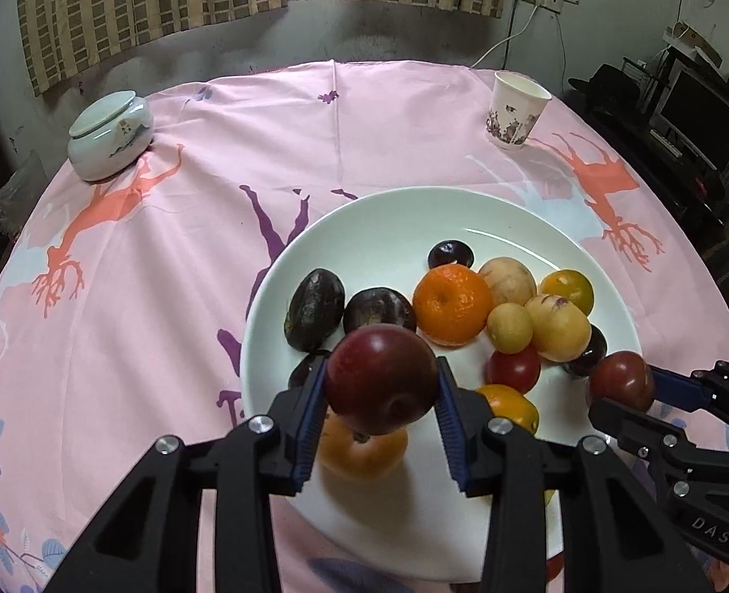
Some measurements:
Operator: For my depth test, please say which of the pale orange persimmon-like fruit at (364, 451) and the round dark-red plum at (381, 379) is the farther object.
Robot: pale orange persimmon-like fruit
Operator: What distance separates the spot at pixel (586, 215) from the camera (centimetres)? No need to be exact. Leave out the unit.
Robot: 27
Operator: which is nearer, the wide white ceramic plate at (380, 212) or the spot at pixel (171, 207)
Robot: wide white ceramic plate at (380, 212)
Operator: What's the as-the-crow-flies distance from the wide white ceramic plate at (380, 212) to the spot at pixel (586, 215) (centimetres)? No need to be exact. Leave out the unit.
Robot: 22
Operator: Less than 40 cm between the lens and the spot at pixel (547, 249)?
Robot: Yep.
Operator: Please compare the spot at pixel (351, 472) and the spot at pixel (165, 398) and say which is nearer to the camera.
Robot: spot at pixel (351, 472)
